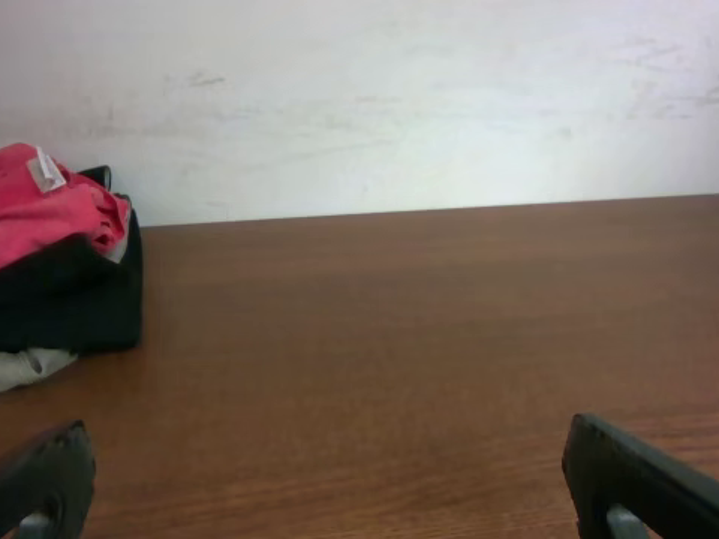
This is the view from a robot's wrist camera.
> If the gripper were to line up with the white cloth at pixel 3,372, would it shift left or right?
Pretty sure it's left.
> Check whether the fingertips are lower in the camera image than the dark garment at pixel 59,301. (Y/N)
Y.
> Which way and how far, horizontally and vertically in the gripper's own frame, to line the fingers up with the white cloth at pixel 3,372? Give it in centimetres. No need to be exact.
Move 23 cm to the left and 14 cm down.
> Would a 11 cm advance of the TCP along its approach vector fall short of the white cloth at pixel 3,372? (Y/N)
Y
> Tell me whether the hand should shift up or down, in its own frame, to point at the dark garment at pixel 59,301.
It's down in the gripper's frame.
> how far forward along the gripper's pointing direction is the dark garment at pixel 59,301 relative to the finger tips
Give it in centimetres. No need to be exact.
Approximately 26 cm.
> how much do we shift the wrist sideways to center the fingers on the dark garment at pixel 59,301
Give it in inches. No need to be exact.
Should be 8 in to the left.
